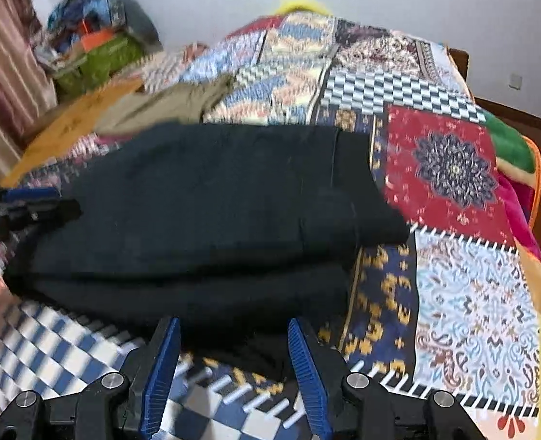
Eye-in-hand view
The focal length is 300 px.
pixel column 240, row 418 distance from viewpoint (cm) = 11.1
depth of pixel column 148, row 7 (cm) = 136.6
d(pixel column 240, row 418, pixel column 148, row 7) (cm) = 199.7
